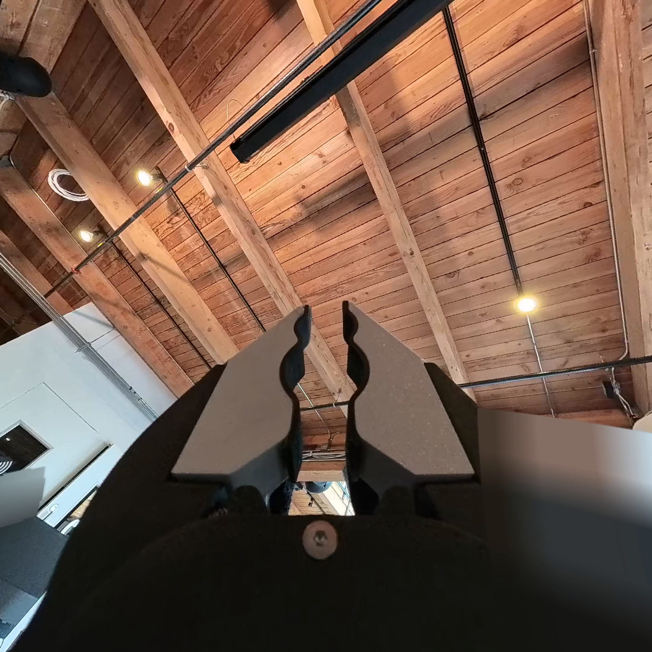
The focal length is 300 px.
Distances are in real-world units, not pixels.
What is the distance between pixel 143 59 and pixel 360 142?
172.0cm

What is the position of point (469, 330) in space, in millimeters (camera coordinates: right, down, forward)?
(1271, 41, 2613)

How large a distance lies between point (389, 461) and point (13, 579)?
1.922m

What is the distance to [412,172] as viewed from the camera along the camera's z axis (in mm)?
2134

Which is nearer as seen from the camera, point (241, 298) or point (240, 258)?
point (240, 258)

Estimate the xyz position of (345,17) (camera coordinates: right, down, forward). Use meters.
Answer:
(0.118, -1.898, 1.868)

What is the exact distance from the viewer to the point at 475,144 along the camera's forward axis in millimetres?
1934

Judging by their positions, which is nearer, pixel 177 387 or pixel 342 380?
pixel 342 380

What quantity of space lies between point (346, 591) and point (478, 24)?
248.9 cm

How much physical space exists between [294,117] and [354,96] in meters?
0.435

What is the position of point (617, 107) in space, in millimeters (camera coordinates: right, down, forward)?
(1455, -1085, 1489)

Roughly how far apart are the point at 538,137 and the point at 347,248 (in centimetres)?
143.4

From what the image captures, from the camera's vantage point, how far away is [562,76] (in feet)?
5.432

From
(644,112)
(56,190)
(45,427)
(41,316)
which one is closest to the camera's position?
(644,112)

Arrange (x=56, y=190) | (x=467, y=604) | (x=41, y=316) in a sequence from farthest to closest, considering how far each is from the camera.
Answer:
1. (x=41, y=316)
2. (x=56, y=190)
3. (x=467, y=604)

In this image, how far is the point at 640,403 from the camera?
7.596 ft

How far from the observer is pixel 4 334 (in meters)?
4.713

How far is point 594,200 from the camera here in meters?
1.876

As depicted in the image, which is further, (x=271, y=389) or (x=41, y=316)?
(x=41, y=316)

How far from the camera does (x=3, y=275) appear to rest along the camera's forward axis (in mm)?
4792

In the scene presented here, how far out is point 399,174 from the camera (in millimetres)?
2174

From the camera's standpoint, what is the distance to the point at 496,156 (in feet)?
6.329

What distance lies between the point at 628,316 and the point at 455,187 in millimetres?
1504
